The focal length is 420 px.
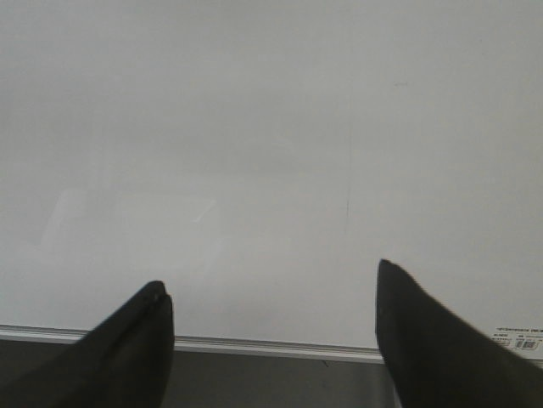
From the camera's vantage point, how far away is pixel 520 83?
0.274 m

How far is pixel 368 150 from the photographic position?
29.9cm

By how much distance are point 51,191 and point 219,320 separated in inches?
7.05

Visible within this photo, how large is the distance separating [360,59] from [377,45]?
1.3 cm

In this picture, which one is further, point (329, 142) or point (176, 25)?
point (329, 142)

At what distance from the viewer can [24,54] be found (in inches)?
10.68

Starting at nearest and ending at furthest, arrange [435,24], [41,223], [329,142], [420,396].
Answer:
[420,396]
[435,24]
[329,142]
[41,223]

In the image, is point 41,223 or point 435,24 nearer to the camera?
point 435,24

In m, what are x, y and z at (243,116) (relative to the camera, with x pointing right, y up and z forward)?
(-0.018, 0.054, 0.288)

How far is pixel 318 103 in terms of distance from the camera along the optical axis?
0.283m

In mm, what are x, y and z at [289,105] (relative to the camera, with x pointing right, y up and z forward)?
(14, 60, 284)

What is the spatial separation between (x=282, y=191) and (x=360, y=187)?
0.192ft

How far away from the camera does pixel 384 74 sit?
10.76 inches

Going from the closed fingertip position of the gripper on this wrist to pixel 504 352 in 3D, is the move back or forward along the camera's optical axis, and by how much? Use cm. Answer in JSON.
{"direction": "back", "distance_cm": 4.1}

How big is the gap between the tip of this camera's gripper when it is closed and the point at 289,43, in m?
0.196

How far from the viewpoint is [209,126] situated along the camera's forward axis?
0.292 metres

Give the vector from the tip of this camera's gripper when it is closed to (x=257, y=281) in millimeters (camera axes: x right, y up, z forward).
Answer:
(-13, -43, 244)

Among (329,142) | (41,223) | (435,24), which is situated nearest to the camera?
(435,24)

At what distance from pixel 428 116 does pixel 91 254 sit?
0.283m

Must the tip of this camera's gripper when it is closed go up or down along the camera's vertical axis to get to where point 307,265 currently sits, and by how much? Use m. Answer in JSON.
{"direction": "down", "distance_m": 0.028}

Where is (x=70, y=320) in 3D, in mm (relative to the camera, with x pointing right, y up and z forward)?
(-182, -115, 387)

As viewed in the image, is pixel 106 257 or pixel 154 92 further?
pixel 106 257

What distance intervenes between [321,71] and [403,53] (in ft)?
0.171

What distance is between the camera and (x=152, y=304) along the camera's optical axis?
3.85 inches

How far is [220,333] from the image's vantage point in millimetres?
390

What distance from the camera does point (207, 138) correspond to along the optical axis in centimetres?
29.7
